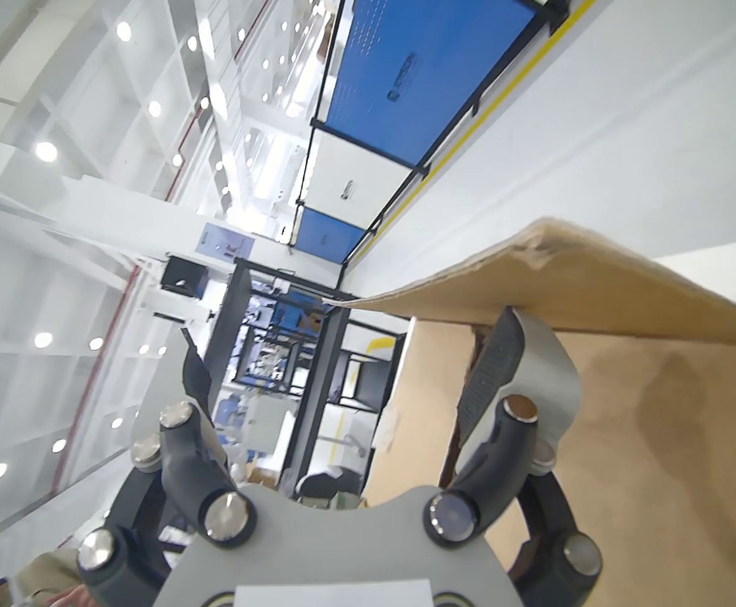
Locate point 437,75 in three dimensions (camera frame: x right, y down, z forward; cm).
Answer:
(45.3, -149.5, 193.6)

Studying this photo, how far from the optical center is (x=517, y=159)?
1624 millimetres

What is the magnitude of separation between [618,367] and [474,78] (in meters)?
2.392

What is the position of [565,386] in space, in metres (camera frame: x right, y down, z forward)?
(0.051, 0.022, 0.080)

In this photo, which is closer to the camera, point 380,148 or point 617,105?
point 617,105

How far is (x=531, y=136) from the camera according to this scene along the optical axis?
1562mm

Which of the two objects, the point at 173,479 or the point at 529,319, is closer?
the point at 173,479

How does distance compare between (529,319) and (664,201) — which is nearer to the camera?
(529,319)

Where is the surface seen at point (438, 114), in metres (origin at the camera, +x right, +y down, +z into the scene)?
(0.512, -1.395, 2.223)

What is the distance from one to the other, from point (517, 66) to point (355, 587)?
2.602 metres

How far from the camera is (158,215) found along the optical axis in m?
3.030

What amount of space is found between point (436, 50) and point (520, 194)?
1105mm

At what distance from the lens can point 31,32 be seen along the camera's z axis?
2.281m

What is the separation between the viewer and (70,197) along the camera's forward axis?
2810mm

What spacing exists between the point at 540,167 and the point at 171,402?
5.745 feet

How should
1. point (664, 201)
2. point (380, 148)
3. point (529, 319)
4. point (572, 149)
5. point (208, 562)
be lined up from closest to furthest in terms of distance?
point (208, 562), point (529, 319), point (664, 201), point (572, 149), point (380, 148)

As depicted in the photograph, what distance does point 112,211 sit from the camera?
292.2 cm

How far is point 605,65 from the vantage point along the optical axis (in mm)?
1203

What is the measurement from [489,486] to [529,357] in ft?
0.112

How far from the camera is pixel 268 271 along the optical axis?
0.852 m

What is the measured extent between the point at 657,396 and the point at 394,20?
229.3 centimetres

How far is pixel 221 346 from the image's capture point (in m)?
0.849

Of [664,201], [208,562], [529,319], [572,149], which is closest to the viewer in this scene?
[208,562]
